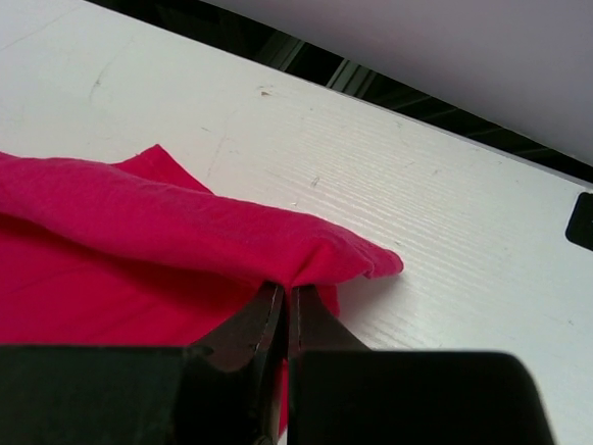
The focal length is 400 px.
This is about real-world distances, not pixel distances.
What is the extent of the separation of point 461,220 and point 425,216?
2.1 centimetres

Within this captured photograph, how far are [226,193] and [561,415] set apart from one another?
0.712 ft

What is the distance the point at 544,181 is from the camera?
0.761ft

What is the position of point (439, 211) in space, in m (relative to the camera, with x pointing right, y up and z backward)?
(0.084, 0.006, -0.233)

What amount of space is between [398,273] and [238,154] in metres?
0.129

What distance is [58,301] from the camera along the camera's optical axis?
0.786ft

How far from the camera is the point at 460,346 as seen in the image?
0.659 feet

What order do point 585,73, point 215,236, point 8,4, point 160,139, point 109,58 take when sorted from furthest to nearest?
point 8,4 → point 109,58 → point 160,139 → point 585,73 → point 215,236

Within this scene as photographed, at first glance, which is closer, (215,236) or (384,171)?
(215,236)

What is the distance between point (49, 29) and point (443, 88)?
12.88 inches

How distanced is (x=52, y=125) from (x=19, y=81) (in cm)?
6.2

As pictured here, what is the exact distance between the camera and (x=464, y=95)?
25.9 centimetres

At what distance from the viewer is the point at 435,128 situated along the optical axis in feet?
0.848

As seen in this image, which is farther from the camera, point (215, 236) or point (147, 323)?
point (147, 323)

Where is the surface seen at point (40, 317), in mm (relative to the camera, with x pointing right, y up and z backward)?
(-151, -56, -236)

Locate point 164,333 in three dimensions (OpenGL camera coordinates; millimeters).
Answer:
(-74, -63, -225)

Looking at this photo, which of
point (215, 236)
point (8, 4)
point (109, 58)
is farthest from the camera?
point (8, 4)

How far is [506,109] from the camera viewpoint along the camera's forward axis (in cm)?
24.7

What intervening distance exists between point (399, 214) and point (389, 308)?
57 mm

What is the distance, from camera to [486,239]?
0.729 feet

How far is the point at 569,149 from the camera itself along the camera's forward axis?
0.239 m

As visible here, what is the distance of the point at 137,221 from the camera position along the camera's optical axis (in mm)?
203

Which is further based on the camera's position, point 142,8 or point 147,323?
point 142,8
